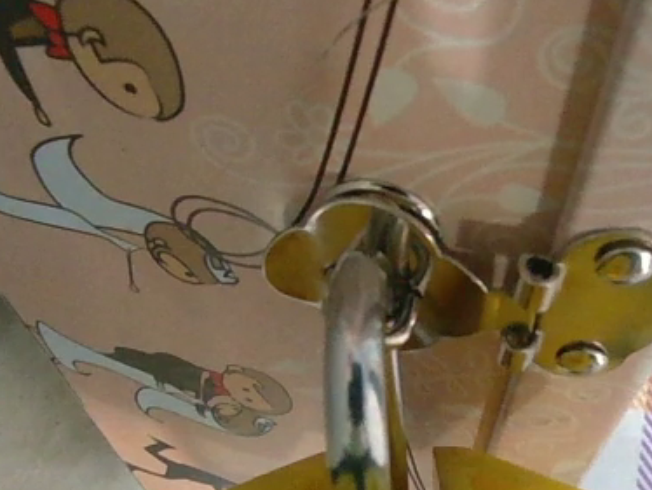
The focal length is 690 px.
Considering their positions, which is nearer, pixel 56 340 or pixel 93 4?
pixel 93 4

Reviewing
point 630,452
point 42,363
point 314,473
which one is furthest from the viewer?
point 630,452

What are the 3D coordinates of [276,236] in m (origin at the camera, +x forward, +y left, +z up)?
(0.073, 0.005, 0.001)

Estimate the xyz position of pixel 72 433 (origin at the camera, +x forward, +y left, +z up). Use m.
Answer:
(0.149, 0.053, -0.039)

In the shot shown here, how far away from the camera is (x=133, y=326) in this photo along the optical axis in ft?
0.326

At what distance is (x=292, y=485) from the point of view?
79mm

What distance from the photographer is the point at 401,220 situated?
0.212 ft

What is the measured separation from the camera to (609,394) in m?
0.080

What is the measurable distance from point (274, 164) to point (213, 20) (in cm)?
1.5

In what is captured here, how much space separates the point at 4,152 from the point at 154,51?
2.5 cm

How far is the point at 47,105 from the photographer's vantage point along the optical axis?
66 mm

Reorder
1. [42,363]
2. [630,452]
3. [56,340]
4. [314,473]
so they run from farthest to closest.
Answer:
[630,452]
[42,363]
[56,340]
[314,473]

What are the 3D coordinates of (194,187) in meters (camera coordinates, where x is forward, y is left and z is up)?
(0.071, 0.013, 0.006)

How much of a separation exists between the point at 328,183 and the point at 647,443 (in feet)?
2.197

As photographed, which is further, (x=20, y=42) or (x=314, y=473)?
(x=314, y=473)

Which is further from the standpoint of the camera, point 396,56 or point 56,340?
point 56,340

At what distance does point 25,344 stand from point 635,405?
0.642 metres

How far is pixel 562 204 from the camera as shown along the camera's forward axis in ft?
0.201

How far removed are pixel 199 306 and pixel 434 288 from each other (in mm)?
35

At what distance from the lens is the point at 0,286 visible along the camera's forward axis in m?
0.100

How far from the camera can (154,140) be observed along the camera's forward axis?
67 millimetres

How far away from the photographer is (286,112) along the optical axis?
0.198 feet
